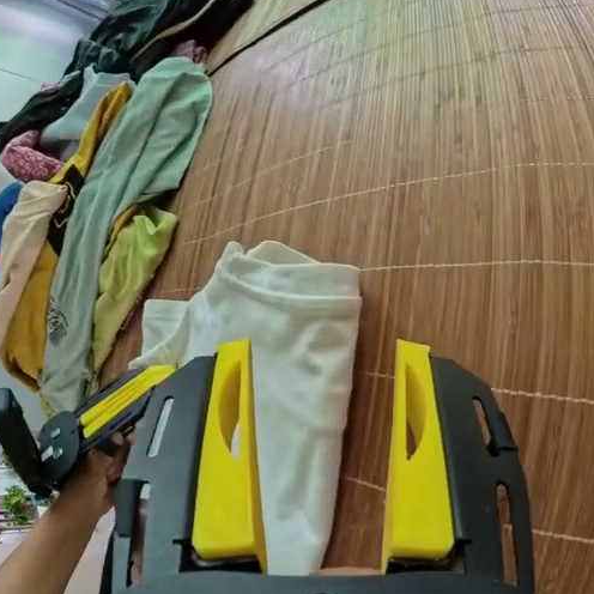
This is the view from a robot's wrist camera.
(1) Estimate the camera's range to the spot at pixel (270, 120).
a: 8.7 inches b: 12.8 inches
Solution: b
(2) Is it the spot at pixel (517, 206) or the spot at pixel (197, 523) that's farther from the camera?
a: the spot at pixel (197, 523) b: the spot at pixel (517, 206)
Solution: b
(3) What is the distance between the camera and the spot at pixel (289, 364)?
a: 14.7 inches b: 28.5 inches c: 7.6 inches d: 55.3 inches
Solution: c
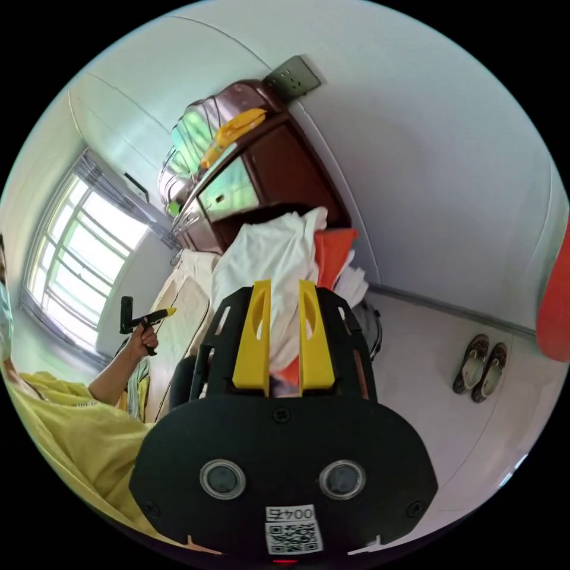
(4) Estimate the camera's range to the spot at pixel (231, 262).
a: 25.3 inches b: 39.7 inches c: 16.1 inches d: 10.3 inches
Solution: c
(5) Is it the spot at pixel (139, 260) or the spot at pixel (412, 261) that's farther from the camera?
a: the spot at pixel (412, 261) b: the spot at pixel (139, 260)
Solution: b
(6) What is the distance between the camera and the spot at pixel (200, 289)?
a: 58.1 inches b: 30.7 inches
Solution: b
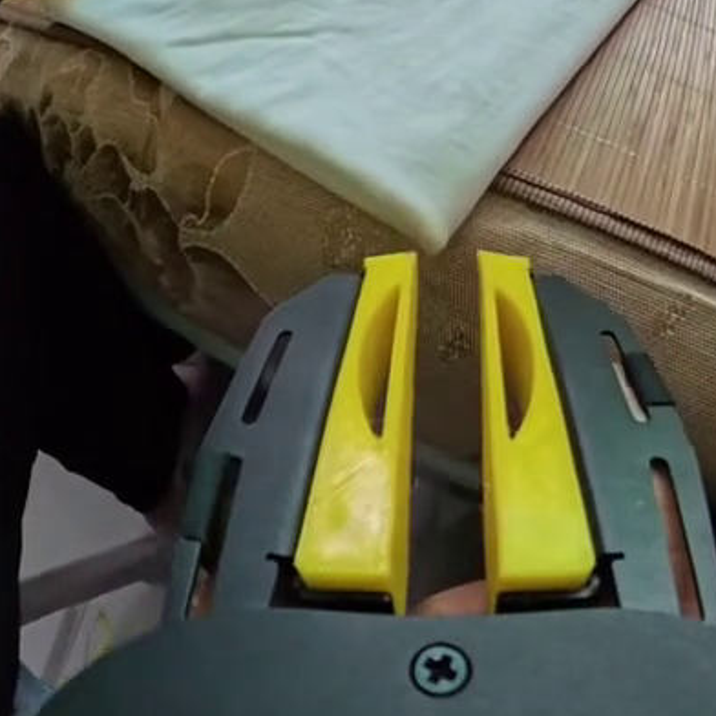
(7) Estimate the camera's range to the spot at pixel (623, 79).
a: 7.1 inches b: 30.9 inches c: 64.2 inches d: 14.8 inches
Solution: a
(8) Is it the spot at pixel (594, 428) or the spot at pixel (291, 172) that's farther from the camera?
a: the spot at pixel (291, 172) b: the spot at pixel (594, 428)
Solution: a
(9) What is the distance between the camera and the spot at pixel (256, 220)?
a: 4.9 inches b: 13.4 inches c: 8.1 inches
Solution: c
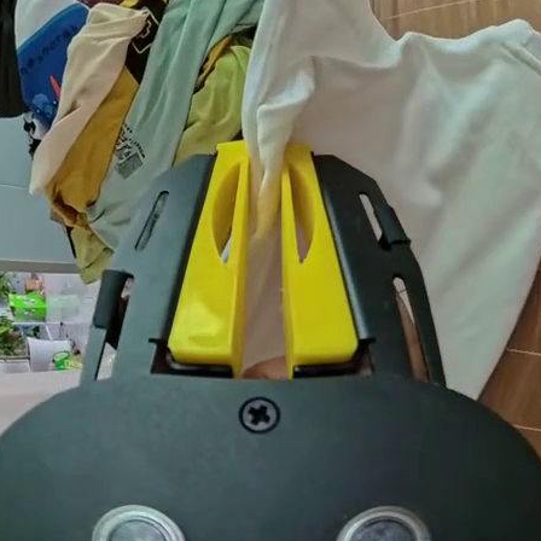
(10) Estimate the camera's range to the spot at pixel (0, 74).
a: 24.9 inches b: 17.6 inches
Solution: b
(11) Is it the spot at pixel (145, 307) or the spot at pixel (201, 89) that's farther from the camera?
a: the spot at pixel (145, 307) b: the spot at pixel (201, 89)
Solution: b
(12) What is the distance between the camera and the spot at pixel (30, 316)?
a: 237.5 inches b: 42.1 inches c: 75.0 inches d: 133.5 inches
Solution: d
